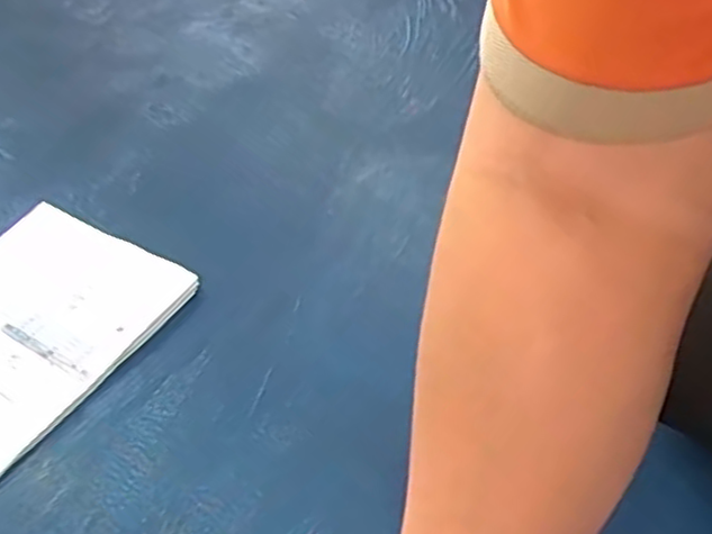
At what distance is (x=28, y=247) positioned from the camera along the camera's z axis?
0.708 meters

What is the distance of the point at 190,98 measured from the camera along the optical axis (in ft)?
2.955

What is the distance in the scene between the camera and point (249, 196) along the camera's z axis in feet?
2.503

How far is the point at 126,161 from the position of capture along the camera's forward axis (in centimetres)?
79.6

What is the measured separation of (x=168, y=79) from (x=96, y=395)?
48.4 centimetres

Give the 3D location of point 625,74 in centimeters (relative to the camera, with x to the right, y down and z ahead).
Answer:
(7.5, -5.3, 21.8)

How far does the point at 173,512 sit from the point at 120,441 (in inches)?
3.00

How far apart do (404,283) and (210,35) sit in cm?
51.8

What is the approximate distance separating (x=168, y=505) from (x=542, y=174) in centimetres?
38.3

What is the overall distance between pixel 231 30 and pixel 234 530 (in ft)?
2.274

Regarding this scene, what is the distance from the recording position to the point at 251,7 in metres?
1.041

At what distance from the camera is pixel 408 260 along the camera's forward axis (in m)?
0.675

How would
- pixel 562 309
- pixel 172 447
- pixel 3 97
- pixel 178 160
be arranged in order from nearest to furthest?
pixel 562 309, pixel 172 447, pixel 178 160, pixel 3 97

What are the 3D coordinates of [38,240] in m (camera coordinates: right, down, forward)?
(-0.299, -0.026, 0.714)

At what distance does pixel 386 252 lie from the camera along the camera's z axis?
689 millimetres

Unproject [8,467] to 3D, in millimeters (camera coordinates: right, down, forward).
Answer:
(-252, 145, 547)

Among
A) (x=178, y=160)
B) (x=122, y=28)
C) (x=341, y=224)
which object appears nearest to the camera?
(x=341, y=224)

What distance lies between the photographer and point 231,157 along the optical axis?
0.797 meters

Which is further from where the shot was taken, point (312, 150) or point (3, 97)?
point (3, 97)

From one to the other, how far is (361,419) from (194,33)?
645 millimetres

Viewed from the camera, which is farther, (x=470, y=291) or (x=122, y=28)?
(x=122, y=28)

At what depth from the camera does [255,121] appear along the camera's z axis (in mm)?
837

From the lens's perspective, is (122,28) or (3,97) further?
(122,28)
